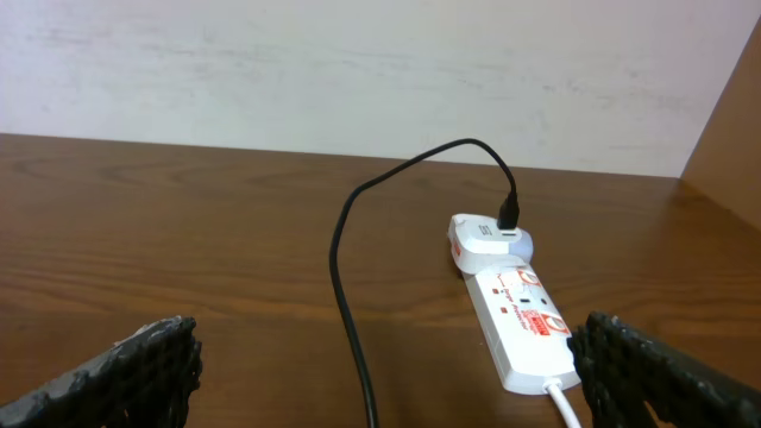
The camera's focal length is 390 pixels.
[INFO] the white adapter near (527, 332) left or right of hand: Right.
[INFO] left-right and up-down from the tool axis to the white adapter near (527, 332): Right 0.116 m, down 0.139 m.
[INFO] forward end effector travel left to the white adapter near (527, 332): 0.163 m.
